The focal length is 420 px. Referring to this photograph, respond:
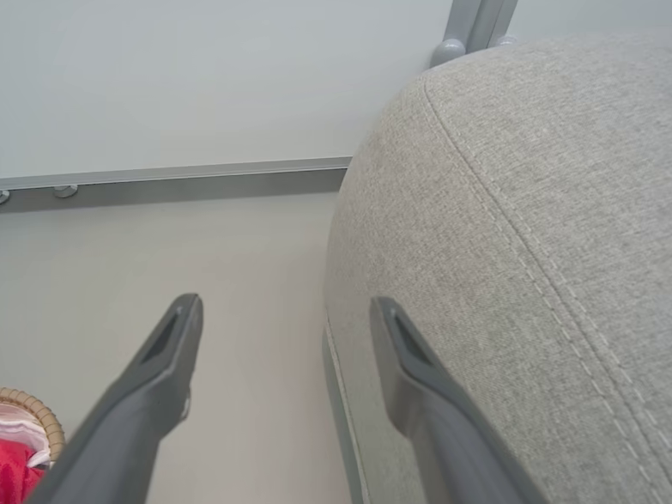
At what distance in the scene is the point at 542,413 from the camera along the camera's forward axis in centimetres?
15.0

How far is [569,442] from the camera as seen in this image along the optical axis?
0.463 ft

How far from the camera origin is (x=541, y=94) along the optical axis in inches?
8.93

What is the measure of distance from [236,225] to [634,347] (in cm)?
54.3

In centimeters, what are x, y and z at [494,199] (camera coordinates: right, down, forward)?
(6.9, -2.2, 19.8)

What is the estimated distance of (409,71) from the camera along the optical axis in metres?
0.560

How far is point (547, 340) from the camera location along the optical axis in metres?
0.158

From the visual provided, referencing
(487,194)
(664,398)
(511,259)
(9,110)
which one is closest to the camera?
(664,398)

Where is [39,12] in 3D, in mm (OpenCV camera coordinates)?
(-316, -260, 414)

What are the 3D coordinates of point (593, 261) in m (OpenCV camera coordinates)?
(0.091, 0.004, 0.164)

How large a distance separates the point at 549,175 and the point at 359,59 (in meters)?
0.401

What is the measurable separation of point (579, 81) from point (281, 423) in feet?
1.248

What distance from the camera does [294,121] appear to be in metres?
0.575

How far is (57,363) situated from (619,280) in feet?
1.735

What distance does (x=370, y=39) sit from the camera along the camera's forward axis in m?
0.518

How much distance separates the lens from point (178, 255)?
1.892ft

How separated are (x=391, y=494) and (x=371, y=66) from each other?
47.8 centimetres

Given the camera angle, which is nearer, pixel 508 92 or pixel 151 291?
pixel 508 92

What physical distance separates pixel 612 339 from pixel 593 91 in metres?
0.131

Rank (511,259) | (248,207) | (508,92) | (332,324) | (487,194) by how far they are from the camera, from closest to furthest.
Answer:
1. (511,259)
2. (487,194)
3. (508,92)
4. (332,324)
5. (248,207)

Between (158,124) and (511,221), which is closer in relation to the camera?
(511,221)

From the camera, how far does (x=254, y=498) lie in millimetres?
383

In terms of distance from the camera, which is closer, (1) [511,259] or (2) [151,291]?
(1) [511,259]
